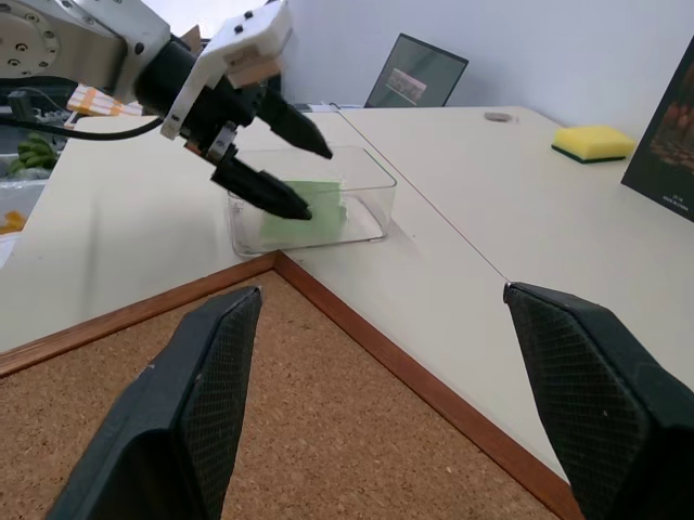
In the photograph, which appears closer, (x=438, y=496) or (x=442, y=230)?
(x=438, y=496)

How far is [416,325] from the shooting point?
0.31 meters

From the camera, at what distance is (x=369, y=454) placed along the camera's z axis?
0.692ft

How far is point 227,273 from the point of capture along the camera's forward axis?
33.4 centimetres

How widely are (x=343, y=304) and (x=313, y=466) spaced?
12.3 cm

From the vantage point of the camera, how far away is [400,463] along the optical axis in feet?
0.68

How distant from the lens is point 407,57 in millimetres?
1064

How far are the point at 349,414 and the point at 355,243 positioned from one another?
7.64 inches

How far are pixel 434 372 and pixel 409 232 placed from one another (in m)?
0.18

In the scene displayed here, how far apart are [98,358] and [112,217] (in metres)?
0.20

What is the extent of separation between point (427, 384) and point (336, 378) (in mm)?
54

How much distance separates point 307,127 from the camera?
382 millimetres

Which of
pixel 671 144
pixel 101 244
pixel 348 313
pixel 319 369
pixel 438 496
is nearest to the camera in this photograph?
pixel 438 496

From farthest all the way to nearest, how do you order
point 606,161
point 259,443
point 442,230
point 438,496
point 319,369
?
point 606,161 → point 442,230 → point 319,369 → point 259,443 → point 438,496

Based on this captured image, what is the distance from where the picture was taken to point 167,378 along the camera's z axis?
64 millimetres

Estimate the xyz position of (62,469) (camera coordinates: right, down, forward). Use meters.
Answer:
(-0.133, 0.101, 0.200)

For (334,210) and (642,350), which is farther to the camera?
(334,210)

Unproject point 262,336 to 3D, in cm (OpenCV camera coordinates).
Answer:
(-5.1, 5.2, 28.3)

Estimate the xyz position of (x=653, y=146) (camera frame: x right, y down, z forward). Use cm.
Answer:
(39.6, -14.2, 52.8)

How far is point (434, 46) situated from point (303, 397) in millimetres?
1081

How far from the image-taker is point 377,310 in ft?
1.05

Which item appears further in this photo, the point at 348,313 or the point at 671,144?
the point at 671,144

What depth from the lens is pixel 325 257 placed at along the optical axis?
37.6 cm
